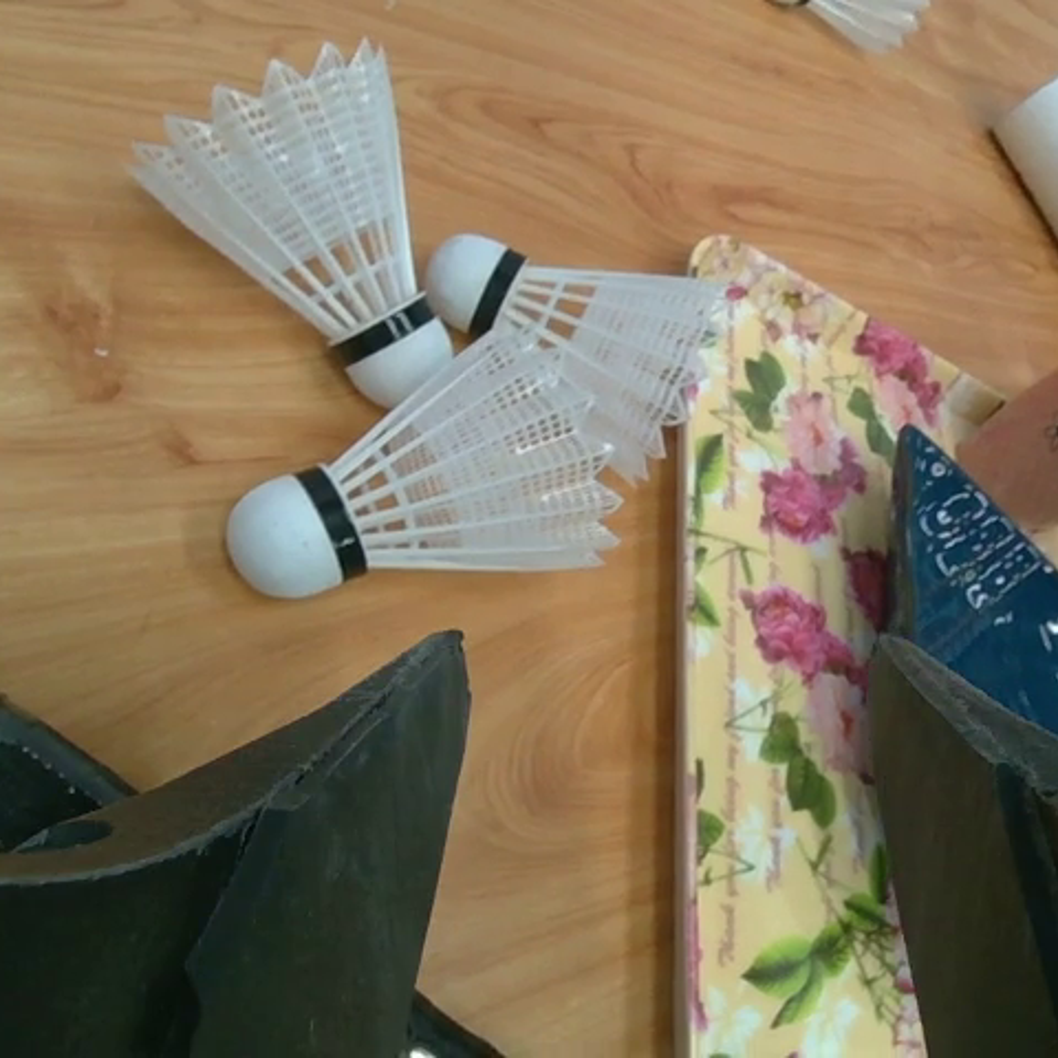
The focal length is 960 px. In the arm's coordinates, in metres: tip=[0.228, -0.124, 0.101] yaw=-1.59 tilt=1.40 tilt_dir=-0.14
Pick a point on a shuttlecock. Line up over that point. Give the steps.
Shuttlecock: pixel (276, 177)
Going straight down, the gripper lands at: (416, 764)
Offset right in the image ~ -0.064 m
Offset up in the image ~ 0.110 m
Image right, in the arm's axes = (cos(yaw), sin(yaw)) = (cos(-1.59), sin(-1.59)) = (-0.019, -1.000)
Image up, in the arm's axes = (-sin(yaw), cos(yaw)) = (1.000, -0.019)
Move = offset right * image right + offset up * image up = -0.064 * (-0.019, -1.000) + 0.110 * (1.000, -0.019) = (0.111, 0.062) m
New position = tip + move = (0.228, -0.124) + (0.111, 0.062) = (0.339, -0.062) m
Length of the move = sqrt(0.111**2 + 0.062**2) = 0.127 m
Already lined up (within 0.02 m)? 0.127 >= 0.02, so no
